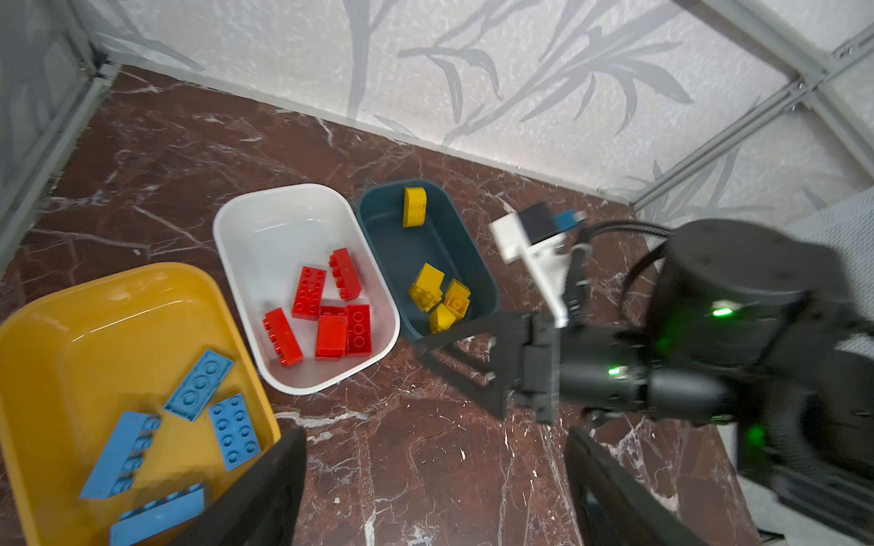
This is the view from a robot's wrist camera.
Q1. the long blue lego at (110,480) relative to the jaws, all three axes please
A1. 0.282 metres to the left, 0.185 metres down, 0.105 metres forward

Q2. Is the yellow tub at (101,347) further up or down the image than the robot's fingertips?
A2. up

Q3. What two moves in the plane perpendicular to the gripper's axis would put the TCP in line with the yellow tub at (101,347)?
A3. 0.348 metres to the left, 0.123 metres down

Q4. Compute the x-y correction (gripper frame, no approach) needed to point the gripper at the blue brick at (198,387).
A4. 0.254 metres to the left, 0.167 metres down

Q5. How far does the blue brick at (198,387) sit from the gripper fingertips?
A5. 0.357 metres

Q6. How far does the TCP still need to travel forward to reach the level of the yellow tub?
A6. 0.197 metres

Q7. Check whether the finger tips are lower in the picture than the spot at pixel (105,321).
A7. yes

